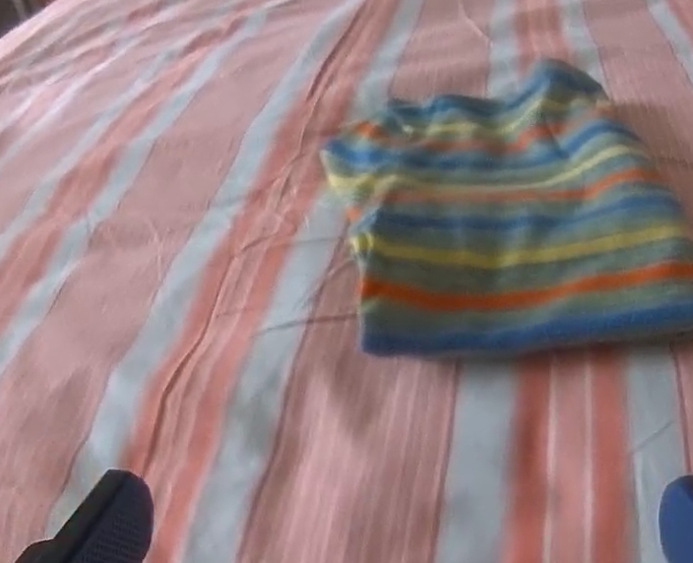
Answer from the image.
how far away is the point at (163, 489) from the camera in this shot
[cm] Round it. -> ~26 cm
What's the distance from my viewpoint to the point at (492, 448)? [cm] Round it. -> ~25 cm
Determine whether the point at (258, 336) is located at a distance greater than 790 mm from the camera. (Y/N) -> N
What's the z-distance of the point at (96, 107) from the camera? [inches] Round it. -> ~22 in
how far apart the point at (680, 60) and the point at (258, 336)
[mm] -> ~455 mm
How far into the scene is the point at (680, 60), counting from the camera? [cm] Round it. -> ~48 cm
